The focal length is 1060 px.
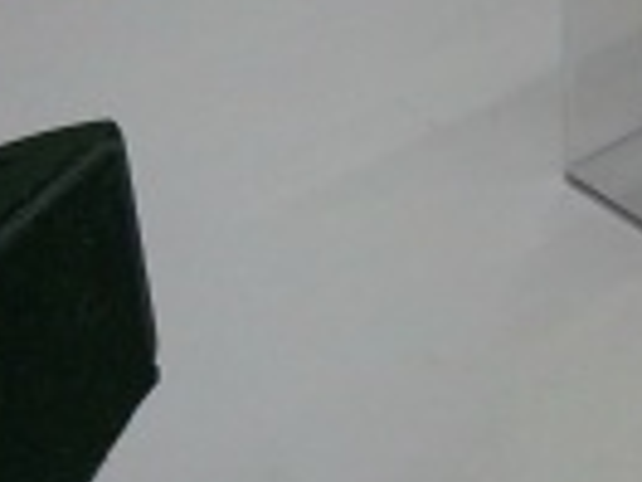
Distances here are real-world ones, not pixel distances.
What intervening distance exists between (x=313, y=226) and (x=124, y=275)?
0.210 metres

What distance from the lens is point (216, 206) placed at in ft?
1.025

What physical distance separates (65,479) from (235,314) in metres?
0.192

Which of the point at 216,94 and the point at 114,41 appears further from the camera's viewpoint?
the point at 114,41

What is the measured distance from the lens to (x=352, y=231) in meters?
0.295

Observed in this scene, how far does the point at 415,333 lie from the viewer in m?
0.259

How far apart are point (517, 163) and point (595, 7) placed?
0.067 meters

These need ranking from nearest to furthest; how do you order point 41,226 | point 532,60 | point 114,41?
point 41,226
point 532,60
point 114,41

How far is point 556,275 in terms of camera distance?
0.268 metres

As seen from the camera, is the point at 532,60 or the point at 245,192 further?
the point at 532,60

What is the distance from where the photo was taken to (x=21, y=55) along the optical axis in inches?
15.61

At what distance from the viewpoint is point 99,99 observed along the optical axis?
36.8 centimetres

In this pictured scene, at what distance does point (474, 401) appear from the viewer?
0.239 meters

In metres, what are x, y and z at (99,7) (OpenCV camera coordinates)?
(-0.080, -0.088, 0.424)

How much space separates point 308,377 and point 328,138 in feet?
0.339

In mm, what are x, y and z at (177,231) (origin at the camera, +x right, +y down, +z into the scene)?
(-37, -3, 306)

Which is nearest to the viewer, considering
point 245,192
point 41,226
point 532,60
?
point 41,226

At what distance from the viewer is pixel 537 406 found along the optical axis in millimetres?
234

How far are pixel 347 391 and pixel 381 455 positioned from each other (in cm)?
2.2

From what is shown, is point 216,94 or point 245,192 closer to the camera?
point 245,192

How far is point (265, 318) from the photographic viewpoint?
272 millimetres

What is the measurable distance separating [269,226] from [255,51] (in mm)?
105

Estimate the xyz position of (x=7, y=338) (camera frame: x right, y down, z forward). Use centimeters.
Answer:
(-2.0, 0.6, 7.7)
